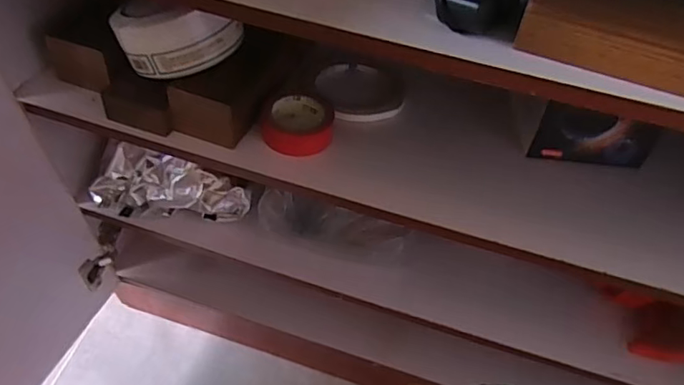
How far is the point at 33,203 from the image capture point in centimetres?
55.9

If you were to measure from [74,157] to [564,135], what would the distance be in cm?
50.7

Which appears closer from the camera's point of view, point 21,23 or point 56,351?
point 21,23

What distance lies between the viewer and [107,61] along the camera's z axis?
0.48 m

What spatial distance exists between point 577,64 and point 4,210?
0.52 m

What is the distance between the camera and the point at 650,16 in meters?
0.31

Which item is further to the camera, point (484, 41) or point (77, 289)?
point (77, 289)

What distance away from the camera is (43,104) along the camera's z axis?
50.8cm

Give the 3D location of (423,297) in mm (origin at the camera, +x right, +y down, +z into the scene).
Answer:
(92, 117, 609)

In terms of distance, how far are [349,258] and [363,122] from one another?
175mm

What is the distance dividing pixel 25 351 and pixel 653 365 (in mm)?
674

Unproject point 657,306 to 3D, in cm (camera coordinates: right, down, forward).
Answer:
(31.5, 11.4, 54.2)

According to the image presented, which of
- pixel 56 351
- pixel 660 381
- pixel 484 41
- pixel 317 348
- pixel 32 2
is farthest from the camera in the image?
pixel 317 348

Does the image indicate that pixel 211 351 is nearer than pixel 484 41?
No

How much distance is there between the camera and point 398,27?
33.1 cm

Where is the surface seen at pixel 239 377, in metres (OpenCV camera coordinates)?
(-0.144, 0.259, 0.761)

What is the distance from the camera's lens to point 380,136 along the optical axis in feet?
1.74

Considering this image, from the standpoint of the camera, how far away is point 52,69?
1.678 ft

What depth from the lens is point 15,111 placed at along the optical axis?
0.50 metres

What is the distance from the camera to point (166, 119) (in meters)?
0.47

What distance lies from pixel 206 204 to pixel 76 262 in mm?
191

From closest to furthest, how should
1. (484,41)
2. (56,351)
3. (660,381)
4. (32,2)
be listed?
(484,41) < (32,2) < (660,381) < (56,351)
